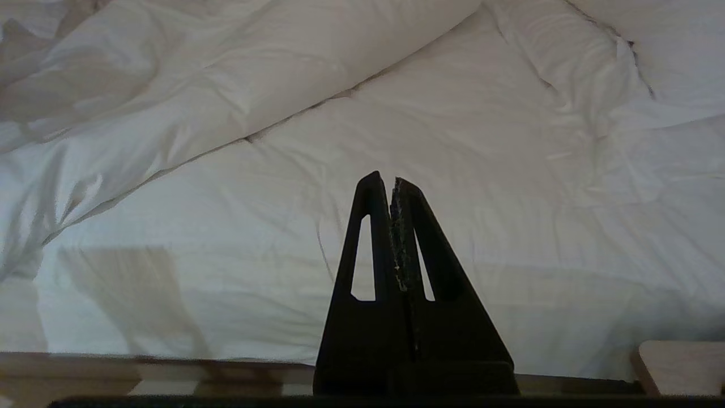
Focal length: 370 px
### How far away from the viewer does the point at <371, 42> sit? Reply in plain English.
The point at <371, 42> sits about 59.6 cm away.

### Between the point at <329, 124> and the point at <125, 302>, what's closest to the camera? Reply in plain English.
Looks like the point at <125, 302>.

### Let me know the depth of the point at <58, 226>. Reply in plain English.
It's roughly 42.3 cm from the lens.

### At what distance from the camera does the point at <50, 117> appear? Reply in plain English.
Approximately 44.5 cm.

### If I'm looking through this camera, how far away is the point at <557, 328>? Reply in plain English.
Depth: 41.1 cm.

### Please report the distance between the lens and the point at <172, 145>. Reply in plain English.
It's 44.9 cm away.

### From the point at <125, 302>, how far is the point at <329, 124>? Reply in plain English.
35.2 cm or so.

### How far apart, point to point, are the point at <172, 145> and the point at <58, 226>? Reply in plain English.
Best guess: 15.6 cm.

